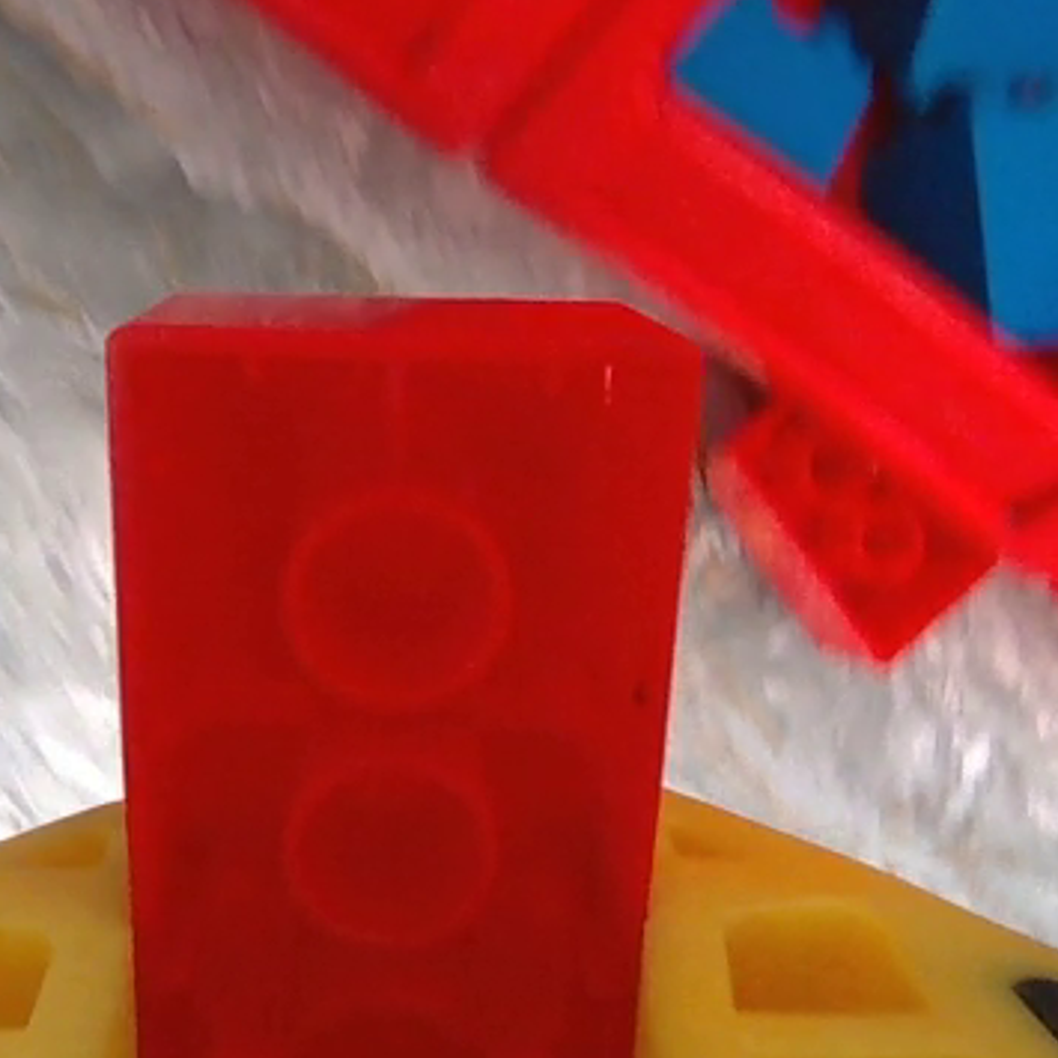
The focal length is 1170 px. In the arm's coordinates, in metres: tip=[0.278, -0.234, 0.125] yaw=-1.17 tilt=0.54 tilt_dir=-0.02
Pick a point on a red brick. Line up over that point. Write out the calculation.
Red brick: at (403, 692)
Spot straight below the gripper: (373, 864)
Gap right in the picture: about -0.006 m, ignoring height (the point only appears right of the landing spot because of the viewpoint)
Gap up in the picture: about 0.020 m
Picture right, in the arm's axes = (cos(yaw), sin(yaw)) = (cos(-1.17), sin(-1.17)) = (0.390, -0.921)
Picture up, in the arm's axes = (-sin(yaw), cos(yaw)) = (0.921, 0.390)
Move = gap right * picture right + gap up * picture up = -0.006 * (0.390, -0.921) + 0.020 * (0.921, 0.390) = (0.016, 0.013) m
Goal = tip + move = (0.278, -0.234) + (0.016, 0.013) = (0.294, -0.221) m
Length of the move = sqrt(0.016^2 + 0.013^2) = 0.021 m
Lined up to begin with (within 0.02 m)? 0.021 >= 0.02, so no
